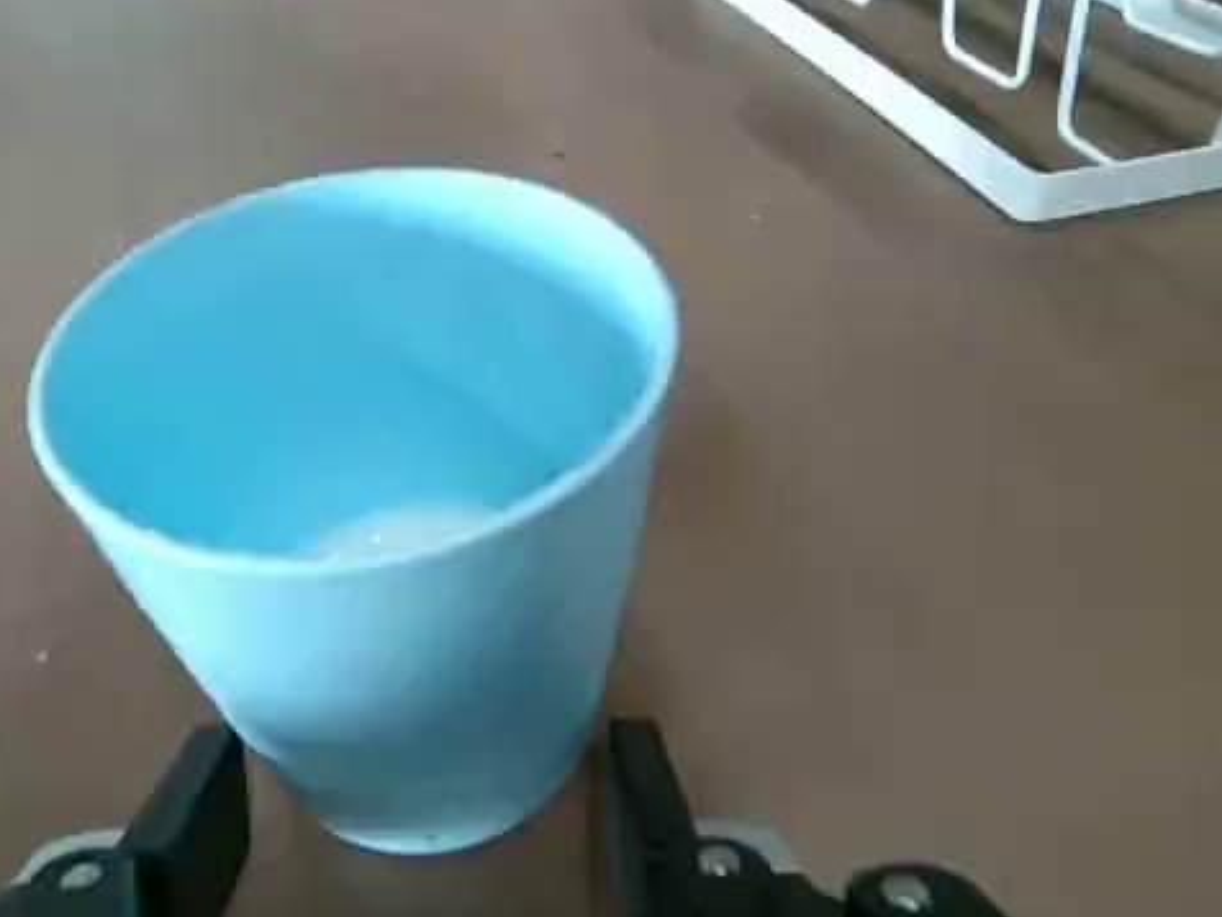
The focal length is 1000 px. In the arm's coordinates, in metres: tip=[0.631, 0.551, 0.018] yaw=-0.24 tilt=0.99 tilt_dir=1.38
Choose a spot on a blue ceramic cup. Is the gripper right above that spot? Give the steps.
Blue ceramic cup: at (406, 658)
Going straight down, the gripper lands at: (438, 790)
Offset right in the picture ≈ 0.005 m (measured in the arm's xy plane; from this camera angle, the point appears left of the landing spot)
Offset up in the picture ≈ -0.024 m (measured in the arm's xy plane; from this camera angle, the point appears above the landing spot)
Picture right, in the arm's axes = (cos(yaw), sin(yaw)) = (cos(-0.24), sin(-0.24)) = (0.971, -0.238)
Picture up, in the arm's axes = (-sin(yaw), cos(yaw)) = (0.238, 0.971)
Move = offset right * picture right + offset up * picture up = 0.005 * (0.971, -0.238) + (-0.024) * (0.238, 0.971) = (-0.001, -0.024) m
Goal = tip + move = (0.631, 0.551) + (-0.001, -0.024) = (0.630, 0.527) m
Length of the move = sqrt((-0.001)^2 + (-0.024)^2) = 0.024 m
Lined up (within 0.02 m)? 0.024 >= 0.02, so no
